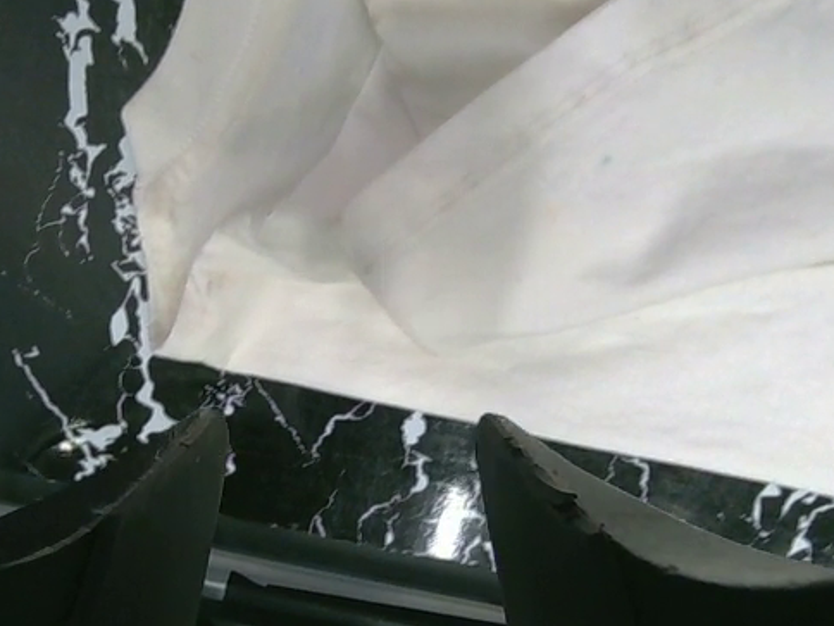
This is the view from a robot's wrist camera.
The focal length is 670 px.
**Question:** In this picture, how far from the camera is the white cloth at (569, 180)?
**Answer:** It's 19.4 centimetres away.

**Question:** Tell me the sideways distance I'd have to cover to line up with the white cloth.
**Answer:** It comes to 6.2 centimetres right.

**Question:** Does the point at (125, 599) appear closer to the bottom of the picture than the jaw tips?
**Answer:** Yes.

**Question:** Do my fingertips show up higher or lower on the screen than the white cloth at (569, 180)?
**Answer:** In the photo, the fingertips appear lower than the white cloth at (569, 180).

